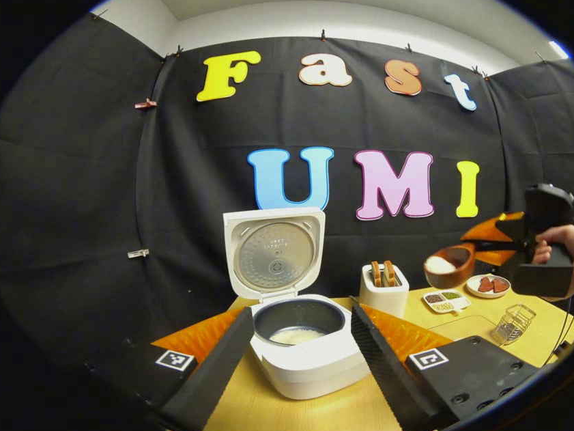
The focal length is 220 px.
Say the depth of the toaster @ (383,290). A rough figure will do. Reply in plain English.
Its depth is about 20 in.
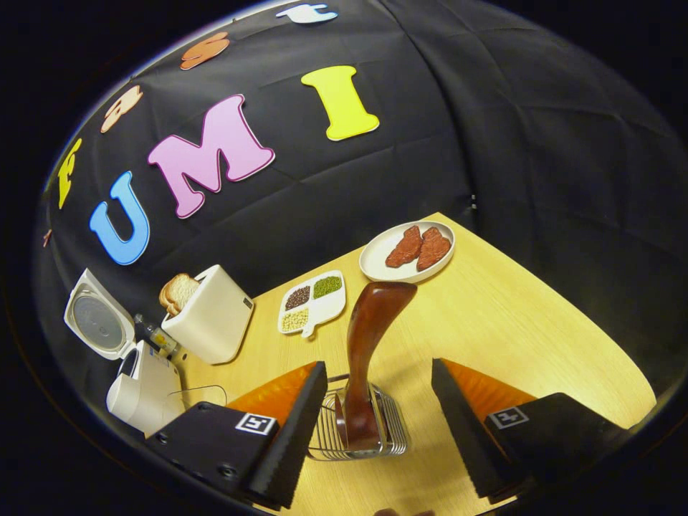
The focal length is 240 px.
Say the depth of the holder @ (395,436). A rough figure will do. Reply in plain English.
Its depth is about 6 in.
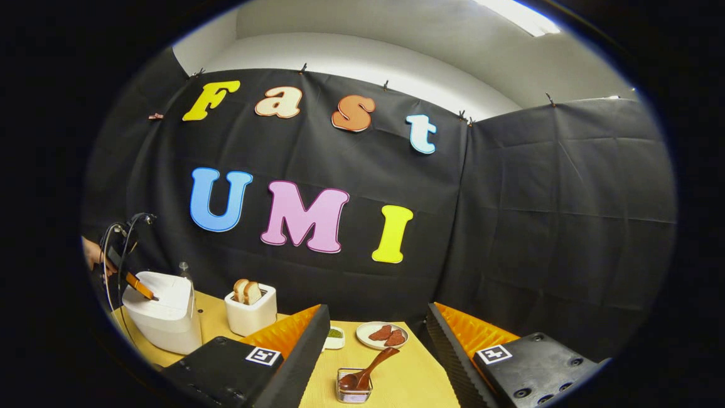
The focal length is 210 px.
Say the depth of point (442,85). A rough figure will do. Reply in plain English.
Its depth is about 49 in.
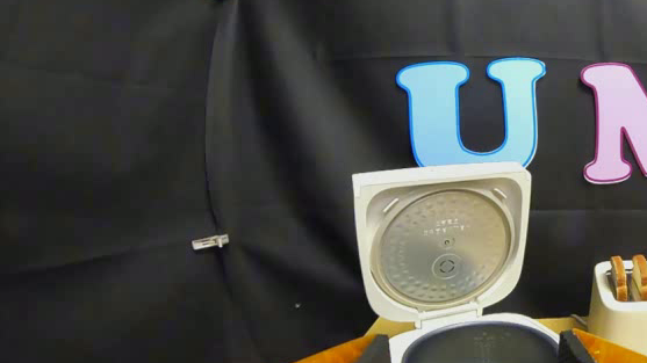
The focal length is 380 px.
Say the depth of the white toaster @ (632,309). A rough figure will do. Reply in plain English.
Its depth is about 15 in.
